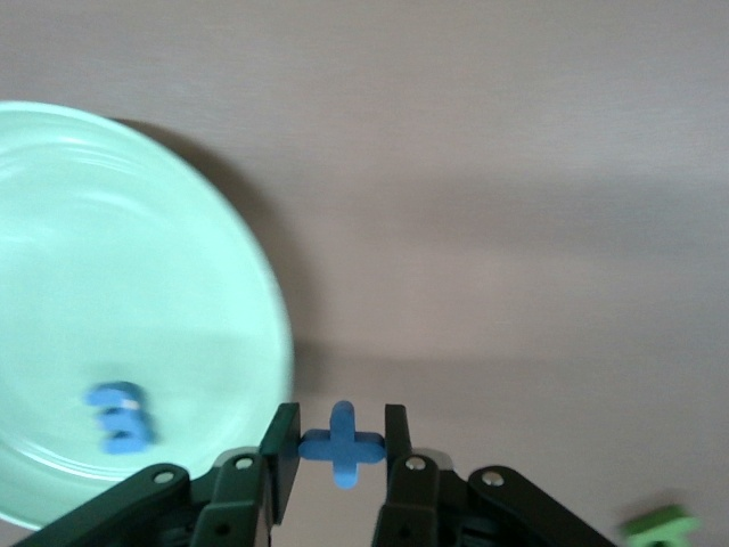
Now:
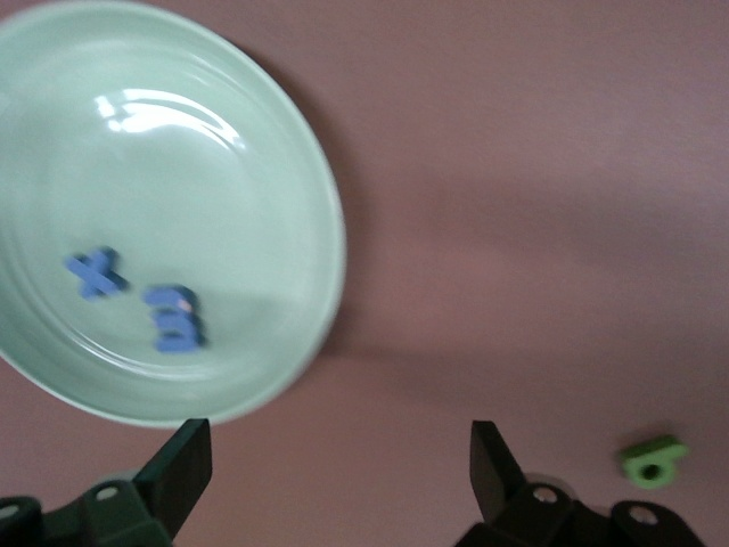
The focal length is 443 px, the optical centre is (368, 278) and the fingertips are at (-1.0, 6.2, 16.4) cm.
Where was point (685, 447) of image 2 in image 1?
[694, 518]
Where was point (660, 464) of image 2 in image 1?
[668, 540]
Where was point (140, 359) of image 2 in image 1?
[90, 462]
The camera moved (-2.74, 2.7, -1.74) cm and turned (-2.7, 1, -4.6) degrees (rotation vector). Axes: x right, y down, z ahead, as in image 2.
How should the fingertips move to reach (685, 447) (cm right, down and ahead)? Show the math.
Match in image 1: (694, 518)
Lens distortion: small
With the camera's turn undone = (694, 518) rotated by (2.7, -1, 4.6) degrees = (656, 513)
Disparity in y = 513 − 447 = 66 px
Pixels from centre = 513 − 278 = 235 px
Depth = (focal length × move down − pixels from centre × move ahead) / disparity = (443 × 2.7 − 235 × (-1.74)) / 66 = (1196.1 − (-408.9)) / 66 = 1605 / 66 = 24.3 cm
Right of the camera ≈ 17.6 cm
Down from the camera ≈ 9.4 cm
Offset = (right, down, depth) − fingertips = (17.6, 9.4, 24.3) − (-1.0, 6.2, 16.4) = (18.6, 3.2, 7.9) cm
Between the fingers? no
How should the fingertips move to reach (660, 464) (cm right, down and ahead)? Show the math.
Match in image 1: (668, 540)
Lens distortion: small
With the camera's turn undone = (668, 540) rotated by (2.7, -1, 4.6) degrees = (629, 532)
Disparity in y = 532 − 464 = 68 px
Pixels from centre = 532 − 278 = 254 px
Depth = (focal length × move down − pixels from centre × move ahead) / disparity = (443 × 2.7 − 254 × (-1.74)) / 68 = (1196.1 − (-441.96)) / 68 = 1638.06 / 68 = 24.1 cm
Right of the camera ≈ 16.1 cm
Down from the camera ≈ 10.2 cm
Offset = (right, down, depth) − fingertips = (16.1, 10.2, 24.1) − (-1.0, 6.2, 16.4) = (17.1, 4.0, 7.7) cm
Between the fingers? no
